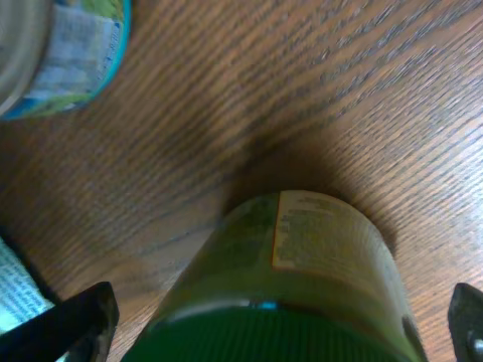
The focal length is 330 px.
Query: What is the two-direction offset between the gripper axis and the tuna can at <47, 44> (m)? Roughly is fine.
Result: Shift 0.06 meters left and 0.07 meters up.
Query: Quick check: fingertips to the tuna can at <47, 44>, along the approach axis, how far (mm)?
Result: Looks like 10 millimeters.
